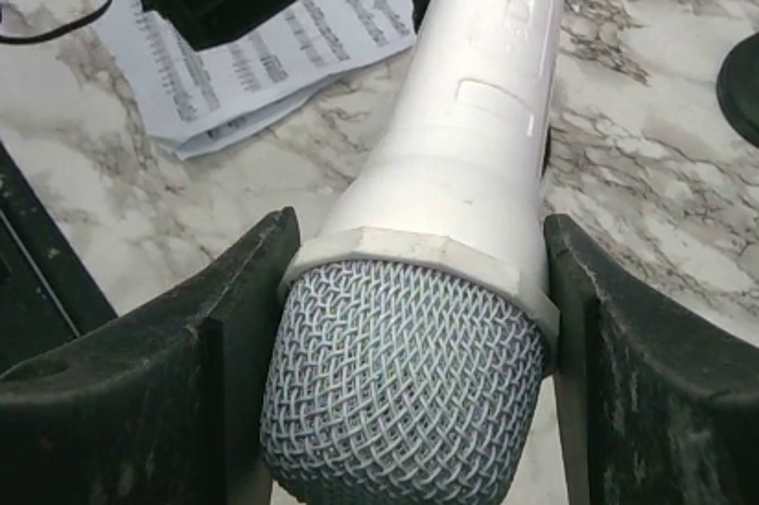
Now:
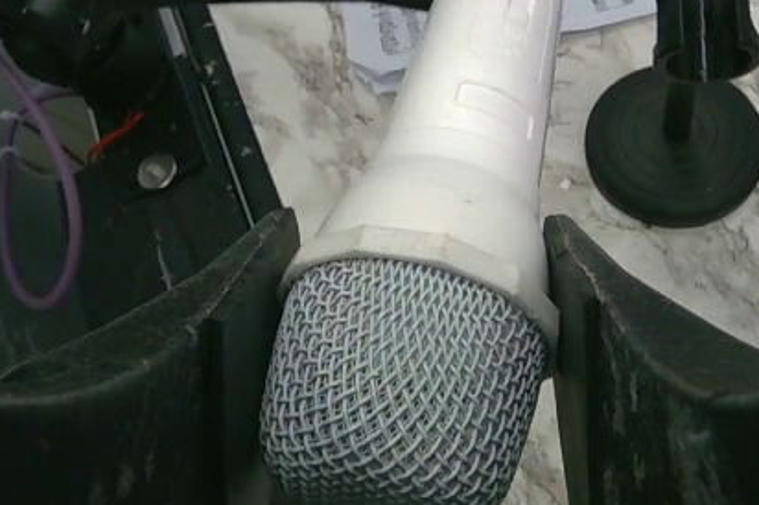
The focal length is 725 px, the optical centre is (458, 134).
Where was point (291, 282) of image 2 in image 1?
on the gripper
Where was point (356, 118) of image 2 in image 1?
[166, 191]
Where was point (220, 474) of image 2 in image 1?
on the gripper
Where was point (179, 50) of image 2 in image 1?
out of view
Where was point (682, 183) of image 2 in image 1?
hidden
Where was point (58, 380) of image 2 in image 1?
on the gripper
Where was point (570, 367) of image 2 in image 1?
on the gripper
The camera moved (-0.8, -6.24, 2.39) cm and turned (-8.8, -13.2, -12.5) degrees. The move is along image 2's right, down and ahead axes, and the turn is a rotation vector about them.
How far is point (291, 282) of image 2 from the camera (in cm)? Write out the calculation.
In image 1: it moves with the camera, so can't triangulate
Depth ≈ 11.8 cm
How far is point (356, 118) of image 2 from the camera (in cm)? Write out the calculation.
In image 1: (166, 191)
Lens distortion: small
With the camera's turn undone = (166, 191) rotated by (8.8, 13.2, 12.5) degrees = (351, 36)
Parallax in y = 36 − 118 = -82 px
Pixels from centre = 36 − 134 = -98 px
Depth = (focal length × move down − pixels from centre × move ahead) ÷ parallax = (725 × (-6.24) − (-98) × 2.39) ÷ (-82) = (-4524 − (-234.22)) ÷ (-82) = -4289.78 ÷ (-82) = 52.3 cm
